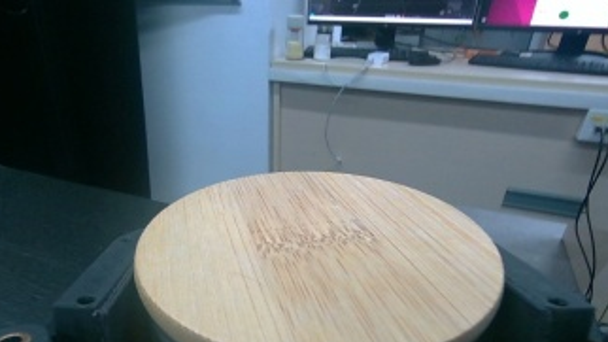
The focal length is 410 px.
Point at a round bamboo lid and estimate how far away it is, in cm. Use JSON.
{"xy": [320, 278], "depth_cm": 6.6}
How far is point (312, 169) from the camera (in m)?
1.57
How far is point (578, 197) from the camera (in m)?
1.24
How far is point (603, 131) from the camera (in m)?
1.11
